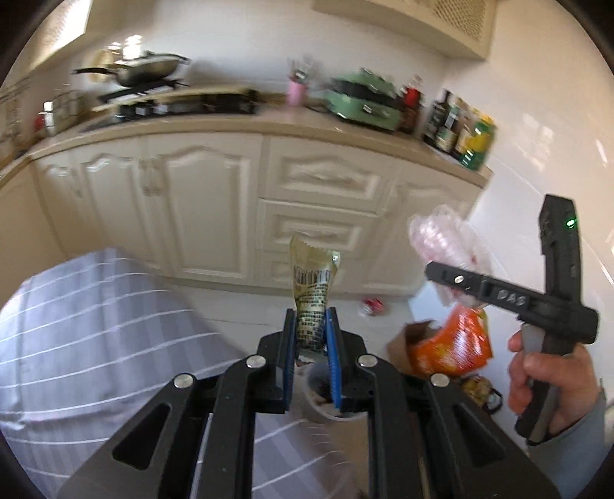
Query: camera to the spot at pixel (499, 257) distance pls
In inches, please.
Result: ~25.5 inches
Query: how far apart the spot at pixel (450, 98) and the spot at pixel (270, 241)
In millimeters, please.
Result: ~974 millimeters
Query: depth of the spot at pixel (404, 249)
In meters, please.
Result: ~0.934 meters
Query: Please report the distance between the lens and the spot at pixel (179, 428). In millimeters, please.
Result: ~41 millimeters
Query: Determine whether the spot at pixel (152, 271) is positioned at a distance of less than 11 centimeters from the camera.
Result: Nope
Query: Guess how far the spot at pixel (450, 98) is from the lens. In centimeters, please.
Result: ~68.6 centimeters
